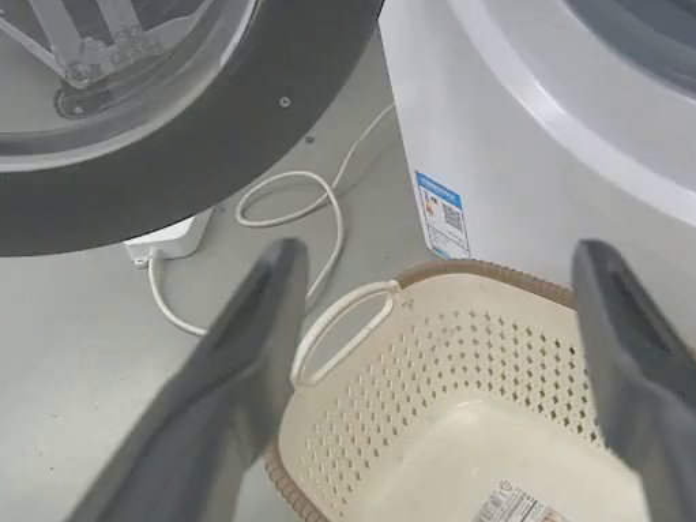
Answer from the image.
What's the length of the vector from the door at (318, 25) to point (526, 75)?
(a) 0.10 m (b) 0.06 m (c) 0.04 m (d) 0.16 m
(d) 0.16 m
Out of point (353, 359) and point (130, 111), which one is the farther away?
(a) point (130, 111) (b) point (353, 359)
(b) point (353, 359)
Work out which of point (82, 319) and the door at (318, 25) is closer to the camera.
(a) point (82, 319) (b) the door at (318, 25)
(b) the door at (318, 25)
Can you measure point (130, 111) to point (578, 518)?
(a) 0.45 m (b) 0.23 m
(a) 0.45 m
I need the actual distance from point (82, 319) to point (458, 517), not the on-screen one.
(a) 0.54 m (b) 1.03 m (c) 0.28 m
(a) 0.54 m
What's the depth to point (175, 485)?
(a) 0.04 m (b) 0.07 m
(b) 0.07 m
